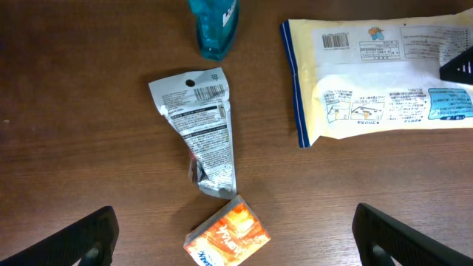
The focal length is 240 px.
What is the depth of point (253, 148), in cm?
26.7
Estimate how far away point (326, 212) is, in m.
0.27
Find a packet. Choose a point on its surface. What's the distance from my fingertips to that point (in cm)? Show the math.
Where the fingertips would meet: pixel (234, 218), depth ≈ 9.5 cm
Packet: pixel (370, 89), depth ≈ 24.0 cm
Forward = object depth − fingertip depth = 24.0 − 9.5 = 14.5 cm
Right of the fingertips ≈ 13.5 cm
Down from the fingertips ≈ -7.8 cm
Total distance = √(forward² + right² + down²) = √(14.5² + 13.5² + (-7.8)²) = 21.3 cm
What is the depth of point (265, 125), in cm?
26.8
